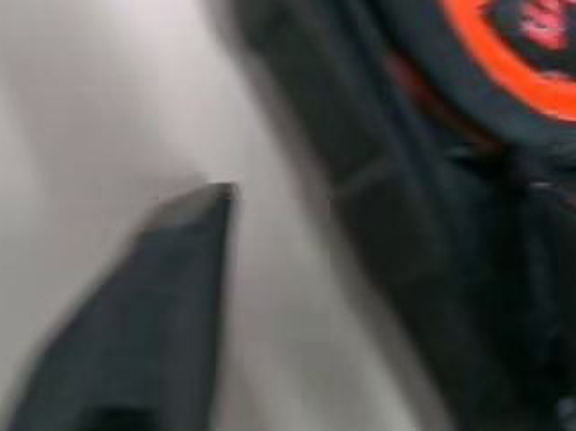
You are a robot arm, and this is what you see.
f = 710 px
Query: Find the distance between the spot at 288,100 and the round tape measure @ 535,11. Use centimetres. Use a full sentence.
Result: From the spot at 288,100 to the round tape measure @ 535,11 it is 4.4cm.
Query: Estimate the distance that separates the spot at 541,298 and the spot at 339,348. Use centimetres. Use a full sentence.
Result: The spot at 541,298 and the spot at 339,348 sit about 3.3cm from each other.
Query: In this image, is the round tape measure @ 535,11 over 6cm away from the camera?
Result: yes
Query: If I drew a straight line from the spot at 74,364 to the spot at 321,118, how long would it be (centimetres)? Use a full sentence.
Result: Between the spot at 74,364 and the spot at 321,118, the distance is 5.7cm.
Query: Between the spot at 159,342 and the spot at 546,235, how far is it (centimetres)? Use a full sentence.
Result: Measured in 3D, the distance from the spot at 546,235 to the spot at 159,342 is 6.1cm.
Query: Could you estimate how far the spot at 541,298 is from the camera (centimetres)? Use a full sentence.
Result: The spot at 541,298 appears at a camera distance of 10.0cm.
